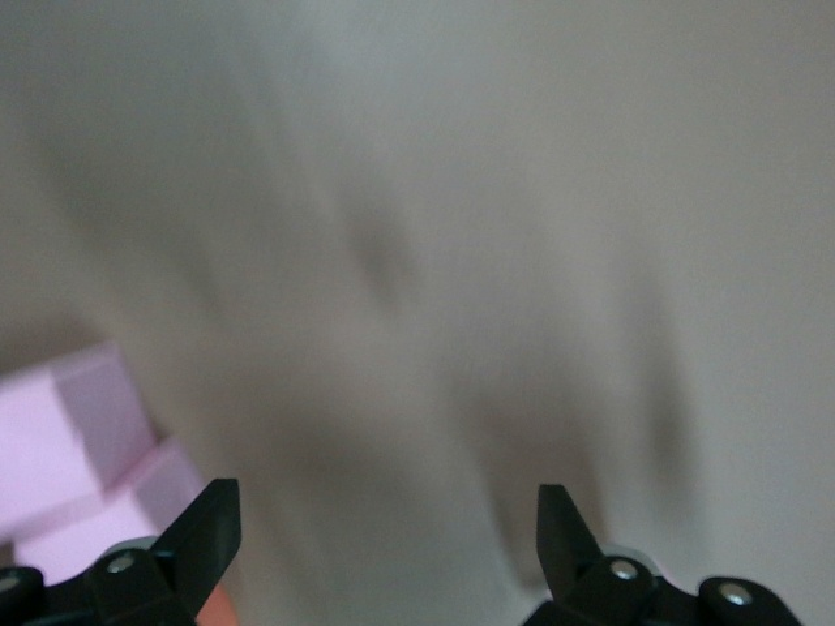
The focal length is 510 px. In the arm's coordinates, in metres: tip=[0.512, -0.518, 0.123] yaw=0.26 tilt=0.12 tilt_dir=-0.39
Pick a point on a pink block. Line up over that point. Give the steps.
Pink block: pixel (73, 424)
Where the gripper would land: (383, 391)
Error right in the image ≈ -0.139 m
Error up in the image ≈ 0.008 m (measured in the arm's xy plane; from this camera angle, the point appears below the landing spot)
Image right, in the arm's axes = (cos(yaw), sin(yaw)) = (cos(0.26), sin(0.26)) = (0.966, 0.257)
Image up, in the arm's axes = (-sin(yaw), cos(yaw)) = (-0.257, 0.966)
Move = error right * image right + error up * image up = -0.139 * (0.966, 0.257) + 0.008 * (-0.257, 0.966) = (-0.136, -0.028) m
Goal = tip + move = (0.512, -0.518) + (-0.136, -0.028) = (0.376, -0.546) m
Distance to move = sqrt((-0.136)^2 + (-0.028)^2) = 0.139 m
Already lined up (within 0.02 m)? 0.139 >= 0.02, so no
